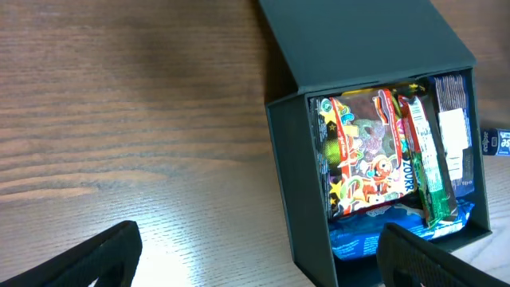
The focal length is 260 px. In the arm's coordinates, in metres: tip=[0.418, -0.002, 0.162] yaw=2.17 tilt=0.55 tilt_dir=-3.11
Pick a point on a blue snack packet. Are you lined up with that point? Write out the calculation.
Blue snack packet: pixel (355, 230)
Going straight down, the gripper lands at: (202, 178)
Offset right in the picture ≈ 0.132 m
Offset up in the picture ≈ -0.046 m
Picture right, in the arm's axes = (cos(yaw), sin(yaw)) = (cos(2.17), sin(2.17)) = (-0.564, 0.826)
Picture up, in the arm's axes = (-sin(yaw), cos(yaw)) = (-0.826, -0.564)
Move = offset right · picture right + offset up · picture up = 0.132 · (-0.564, 0.826) + (-0.046) · (-0.826, -0.564) = (-0.036, 0.135) m
Goal = tip + move = (0.418, -0.002) + (-0.036, 0.135) = (0.382, 0.133) m
Length of the move = √((-0.036)² + 0.135²) = 0.140 m
Lined up (within 0.02 m)? 0.140 ≥ 0.02, so no
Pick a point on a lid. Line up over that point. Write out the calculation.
Lid: pixel (355, 42)
Going straight down, the gripper lands at: (202, 178)
Offset right in the picture ≈ 0.128 m
Offset up in the picture ≈ 0.128 m
Picture right, in the arm's axes = (cos(yaw), sin(yaw)) = (cos(2.17), sin(2.17)) = (-0.564, 0.826)
Picture up, in the arm's axes = (-sin(yaw), cos(yaw)) = (-0.826, -0.564)
Move = offset right · picture right + offset up · picture up = 0.128 · (-0.564, 0.826) + 0.128 · (-0.826, -0.564) = (-0.178, 0.034) m
Goal = tip + move = (0.418, -0.002) + (-0.178, 0.034) = (0.240, 0.032) m
Length of the move = √((-0.178)² + 0.034²) = 0.181 m
Already lined up (within 0.02 m)? 0.181 ≥ 0.02, so no
